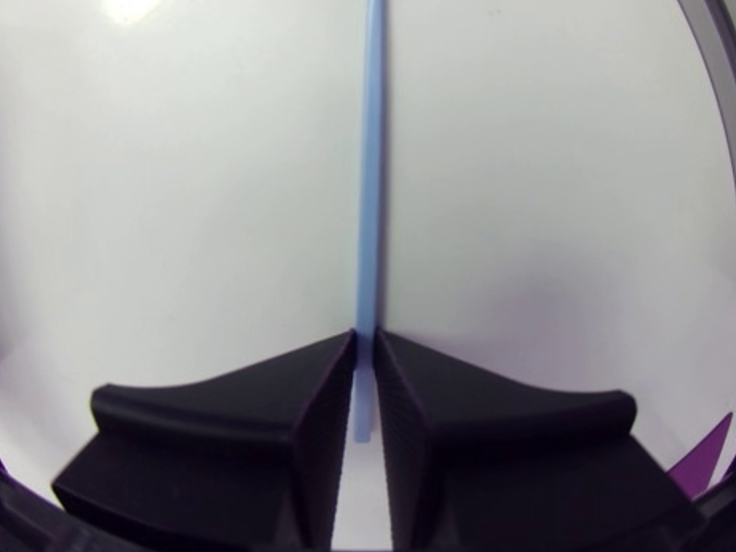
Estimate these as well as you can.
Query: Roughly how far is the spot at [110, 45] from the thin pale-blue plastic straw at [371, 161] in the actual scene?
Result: 9.3 cm
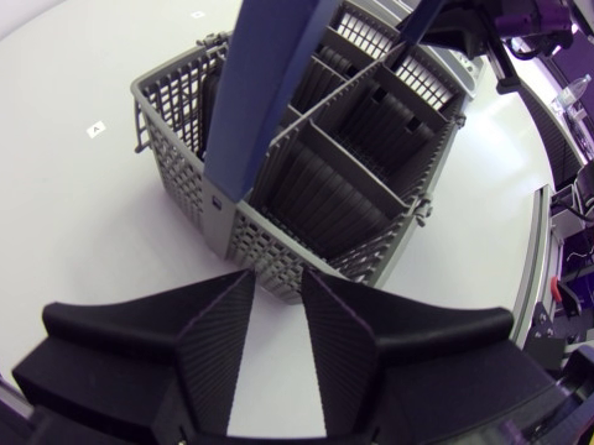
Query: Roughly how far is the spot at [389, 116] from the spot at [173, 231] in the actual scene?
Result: 21.2 cm
